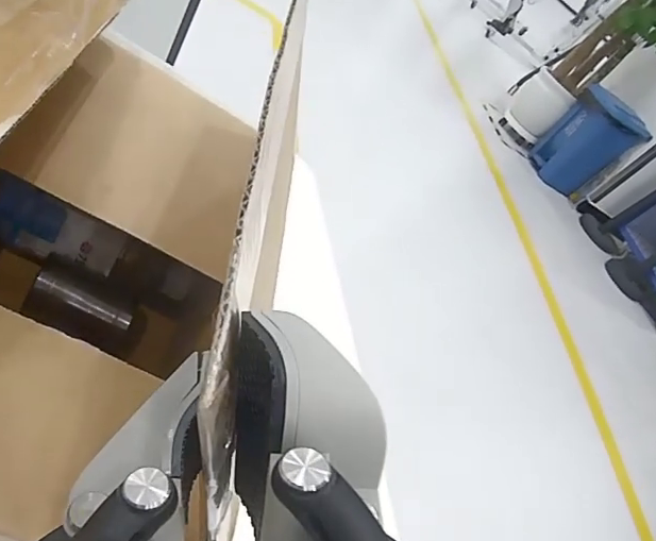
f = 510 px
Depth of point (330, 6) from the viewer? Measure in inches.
114.5 inches
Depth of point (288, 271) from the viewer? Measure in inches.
22.5 inches
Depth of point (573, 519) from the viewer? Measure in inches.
64.9 inches
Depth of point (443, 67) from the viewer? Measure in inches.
135.0 inches
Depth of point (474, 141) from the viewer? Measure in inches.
118.6 inches
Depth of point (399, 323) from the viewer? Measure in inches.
65.6 inches
